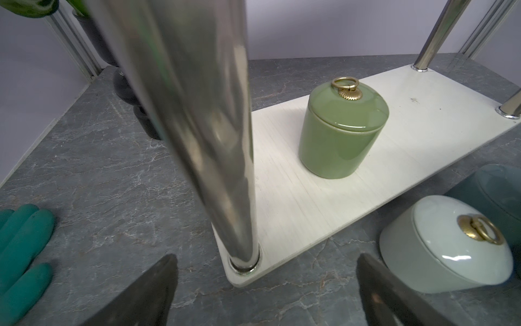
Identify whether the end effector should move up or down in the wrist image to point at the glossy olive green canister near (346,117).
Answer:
up
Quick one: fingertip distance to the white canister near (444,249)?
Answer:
161 mm
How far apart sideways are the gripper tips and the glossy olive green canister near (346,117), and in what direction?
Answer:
right: 73 mm
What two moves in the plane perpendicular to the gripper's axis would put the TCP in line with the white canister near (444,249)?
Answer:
right: 150 mm and down: 42 mm
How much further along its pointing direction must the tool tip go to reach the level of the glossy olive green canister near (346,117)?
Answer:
96 mm
